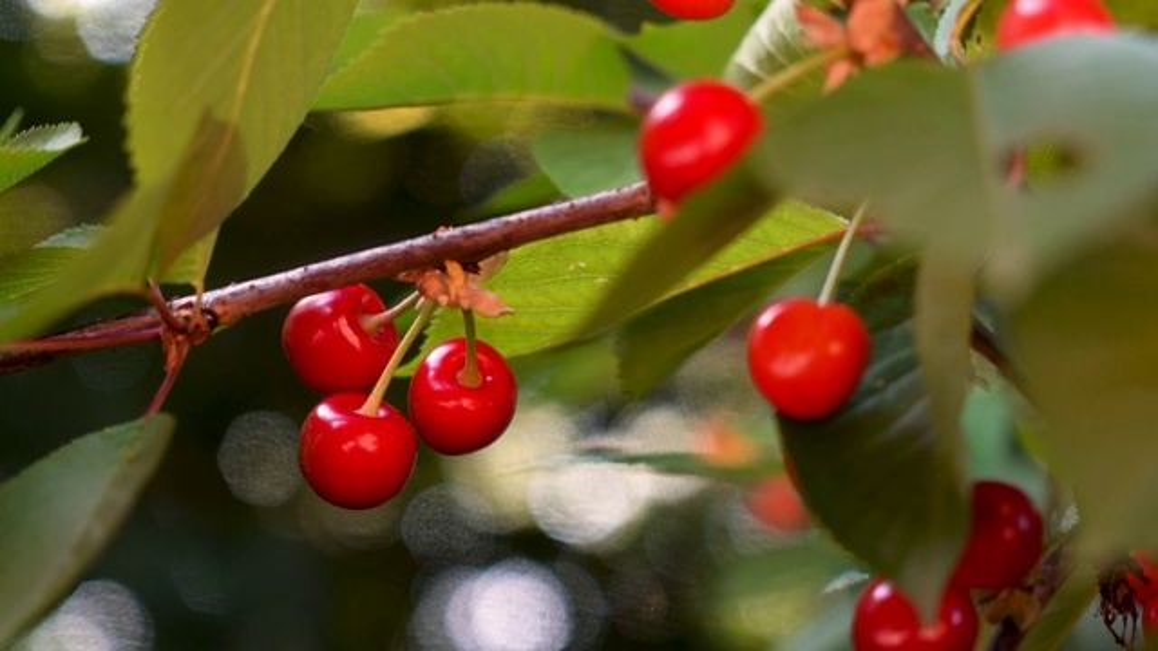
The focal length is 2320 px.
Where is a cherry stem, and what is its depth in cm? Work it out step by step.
Location: (397, 358)
Endpoints: (364, 415), (433, 301)
Size in the image = √((433 − 364)² + (415 − 301)²) = 133 px
Real size ≈ 2.3 cm
Distance from the camera = focal length × real size ÷ size in the image = 2320 × 2.3 ÷ 133 = 40.1 cm
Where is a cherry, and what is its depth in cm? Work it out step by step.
Location: (695, 136)
Endpoints: (648, 181), (742, 93)
Size in the image = √((742 − 648)² + (181 − 93)²) = 129 px
Real size ≈ 1.7 cm
Distance from the camera = focal length × real size ÷ size in the image = 2320 × 1.7 ÷ 129 = 30.6 cm
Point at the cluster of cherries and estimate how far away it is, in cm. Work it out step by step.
Location: (355, 391)
Endpoints: (290, 362), (502, 433)
Size in the image = √((502 − 290)² + (433 − 362)²) = 224 px
Real size ≈ 3.9 cm
Distance from the camera = focal length × real size ÷ size in the image = 2320 × 3.9 ÷ 224 = 40.4 cm
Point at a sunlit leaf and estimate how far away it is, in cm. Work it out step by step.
Location: (596, 268)
Endpoints: (429, 330), (835, 217)
Size in the image = √((835 − 429)² + (330 − 217)²) = 421 px
Real size ≈ 7.3 cm
Distance from the camera = focal length × real size ÷ size in the image = 2320 × 7.3 ÷ 421 = 40.2 cm
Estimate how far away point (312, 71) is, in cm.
36.1
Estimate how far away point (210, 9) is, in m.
0.354
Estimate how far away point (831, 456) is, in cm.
34.8
